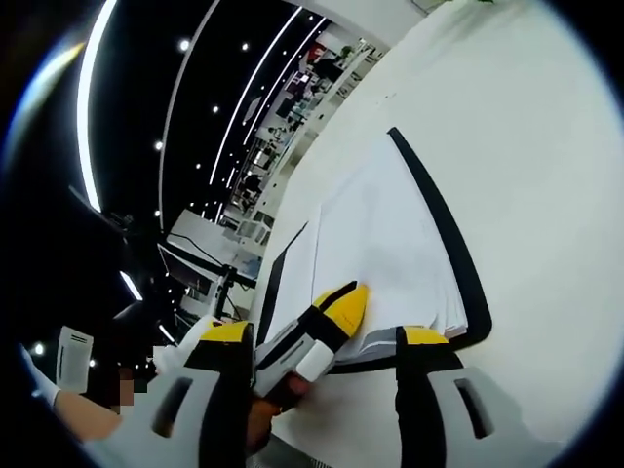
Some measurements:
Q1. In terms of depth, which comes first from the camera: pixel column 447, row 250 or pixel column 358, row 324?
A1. pixel column 447, row 250

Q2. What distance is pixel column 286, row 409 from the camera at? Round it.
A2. 13 cm

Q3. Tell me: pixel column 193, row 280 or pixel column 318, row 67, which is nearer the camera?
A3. pixel column 193, row 280

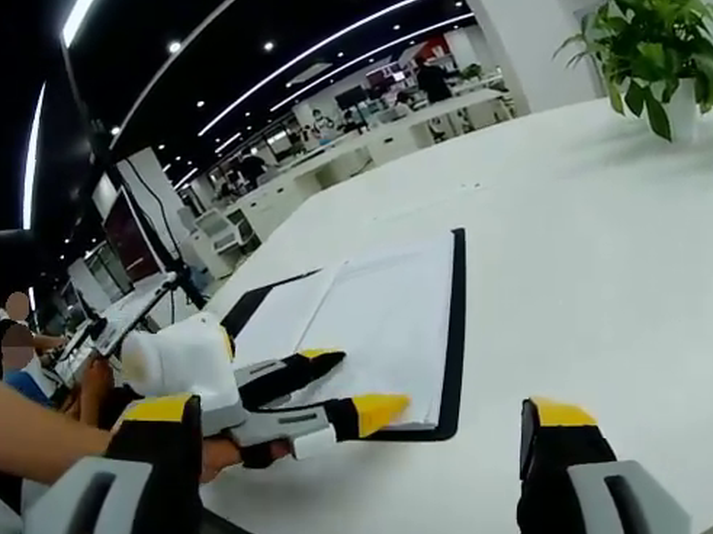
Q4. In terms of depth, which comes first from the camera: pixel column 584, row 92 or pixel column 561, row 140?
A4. pixel column 561, row 140

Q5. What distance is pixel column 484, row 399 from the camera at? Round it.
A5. 20 cm

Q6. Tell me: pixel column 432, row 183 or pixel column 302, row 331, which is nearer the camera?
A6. pixel column 302, row 331

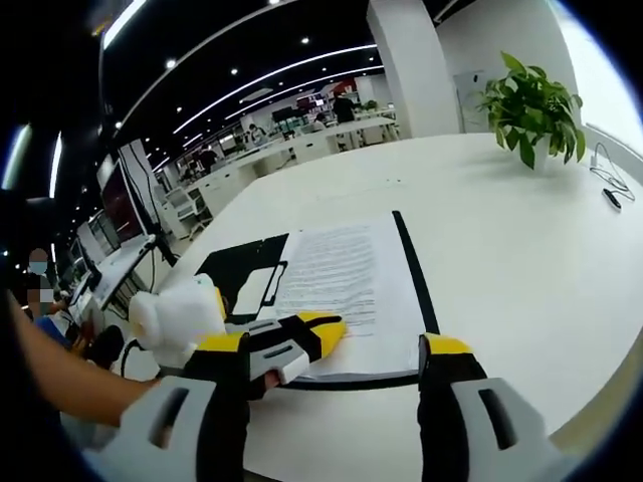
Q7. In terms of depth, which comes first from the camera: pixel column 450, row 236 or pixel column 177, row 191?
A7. pixel column 450, row 236

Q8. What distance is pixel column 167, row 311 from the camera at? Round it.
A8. 10 cm

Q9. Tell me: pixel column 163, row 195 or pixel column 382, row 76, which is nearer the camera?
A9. pixel column 163, row 195

